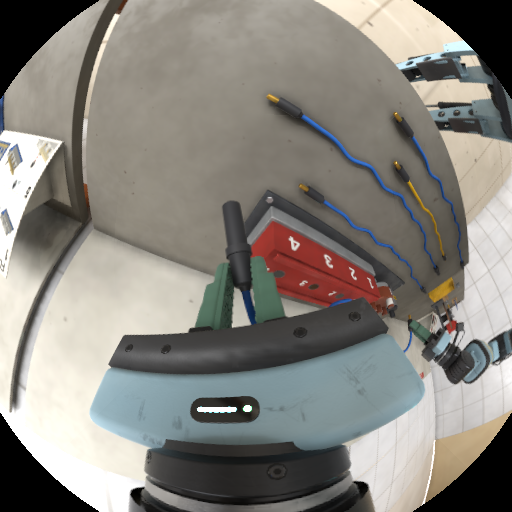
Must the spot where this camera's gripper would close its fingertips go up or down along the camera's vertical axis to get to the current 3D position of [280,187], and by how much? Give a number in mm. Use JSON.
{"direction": "up", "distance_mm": 126}

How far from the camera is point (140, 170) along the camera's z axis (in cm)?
25.3

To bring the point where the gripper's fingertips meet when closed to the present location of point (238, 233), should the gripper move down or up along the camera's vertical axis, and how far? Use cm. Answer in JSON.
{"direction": "up", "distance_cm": 3.1}

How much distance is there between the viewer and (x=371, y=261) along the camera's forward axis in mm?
408

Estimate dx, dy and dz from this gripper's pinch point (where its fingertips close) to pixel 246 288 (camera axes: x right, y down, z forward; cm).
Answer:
(0.4, 1.4, -1.1)

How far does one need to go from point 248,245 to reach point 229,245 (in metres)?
0.016

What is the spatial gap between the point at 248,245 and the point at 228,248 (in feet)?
0.055

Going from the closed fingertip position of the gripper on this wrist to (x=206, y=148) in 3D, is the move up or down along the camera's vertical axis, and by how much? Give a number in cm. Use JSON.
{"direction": "up", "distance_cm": 17.5}

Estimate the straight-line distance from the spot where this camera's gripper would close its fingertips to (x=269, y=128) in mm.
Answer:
203

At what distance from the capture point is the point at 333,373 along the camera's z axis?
0.127ft

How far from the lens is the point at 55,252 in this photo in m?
0.254

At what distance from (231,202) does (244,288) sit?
0.080 metres

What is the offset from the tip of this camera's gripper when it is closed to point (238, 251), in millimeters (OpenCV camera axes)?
(-3, -15, -7)

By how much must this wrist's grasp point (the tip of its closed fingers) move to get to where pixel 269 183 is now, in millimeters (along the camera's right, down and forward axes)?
(34, -131, 129)

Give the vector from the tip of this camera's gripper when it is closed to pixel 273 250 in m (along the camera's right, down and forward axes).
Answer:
(0.036, -0.019, 0.097)

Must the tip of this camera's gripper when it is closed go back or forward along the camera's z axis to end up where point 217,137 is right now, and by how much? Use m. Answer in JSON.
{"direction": "forward", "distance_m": 0.070}

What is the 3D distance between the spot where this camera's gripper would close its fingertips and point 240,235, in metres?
0.029

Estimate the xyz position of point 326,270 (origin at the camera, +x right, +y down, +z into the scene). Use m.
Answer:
(0.118, 0.024, 0.286)

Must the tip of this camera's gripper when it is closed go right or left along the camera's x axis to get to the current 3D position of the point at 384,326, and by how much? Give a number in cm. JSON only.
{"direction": "right", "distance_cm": 5.5}

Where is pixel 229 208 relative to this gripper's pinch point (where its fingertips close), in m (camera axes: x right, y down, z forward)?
(-0.013, -0.055, 0.009)
